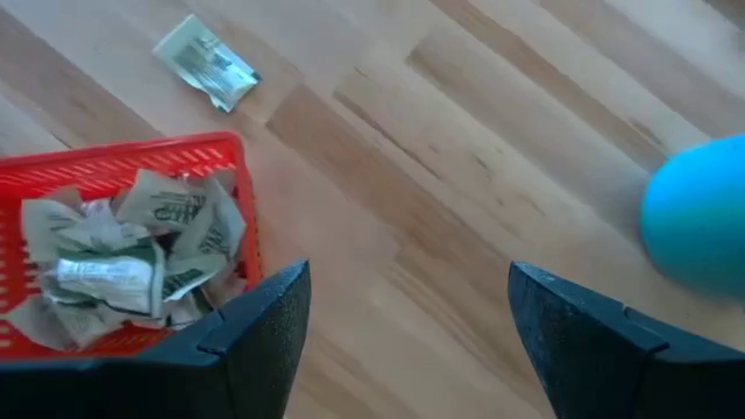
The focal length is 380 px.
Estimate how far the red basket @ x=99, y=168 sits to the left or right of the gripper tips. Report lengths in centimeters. Maybe 16.1 centimeters to the left.
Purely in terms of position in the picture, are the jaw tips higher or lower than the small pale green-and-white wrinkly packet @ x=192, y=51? In the picture, the jaw tips appear lower than the small pale green-and-white wrinkly packet @ x=192, y=51.
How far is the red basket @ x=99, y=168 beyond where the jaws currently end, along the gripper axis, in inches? 4.0 inches along the approach axis.
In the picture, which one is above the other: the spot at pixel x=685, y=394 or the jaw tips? In the picture, the jaw tips are above the spot at pixel x=685, y=394.
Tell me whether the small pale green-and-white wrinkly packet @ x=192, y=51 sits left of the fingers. Yes
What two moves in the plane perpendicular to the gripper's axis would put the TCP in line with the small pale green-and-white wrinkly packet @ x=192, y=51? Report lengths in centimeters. Go 13.3 centimeters to the left and 6.7 centimeters up.
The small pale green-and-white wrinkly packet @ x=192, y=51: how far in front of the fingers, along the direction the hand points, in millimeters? About 171 millimeters, forward only.
